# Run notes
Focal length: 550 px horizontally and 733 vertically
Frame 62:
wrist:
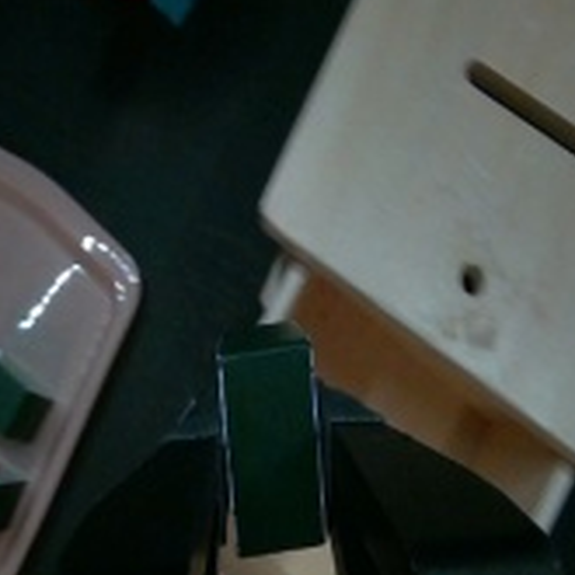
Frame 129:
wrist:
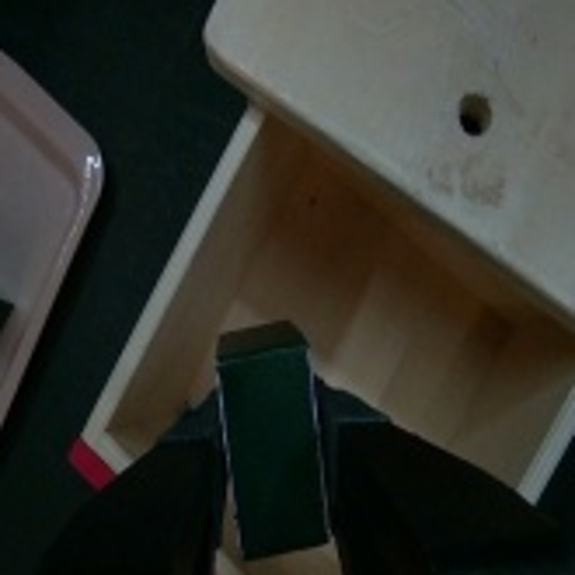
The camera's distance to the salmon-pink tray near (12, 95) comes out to 10in.
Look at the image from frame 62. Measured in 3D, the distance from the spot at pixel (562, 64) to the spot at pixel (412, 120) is 2in.
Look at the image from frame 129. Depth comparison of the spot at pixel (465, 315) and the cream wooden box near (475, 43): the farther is the spot at pixel (465, 315).
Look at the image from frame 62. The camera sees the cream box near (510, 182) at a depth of 8in.
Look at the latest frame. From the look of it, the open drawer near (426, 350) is 9in from the camera.
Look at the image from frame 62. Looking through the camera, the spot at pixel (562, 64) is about 8in away.
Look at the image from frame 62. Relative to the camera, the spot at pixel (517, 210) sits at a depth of 8in.
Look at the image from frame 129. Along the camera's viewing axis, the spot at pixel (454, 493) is 3in out.
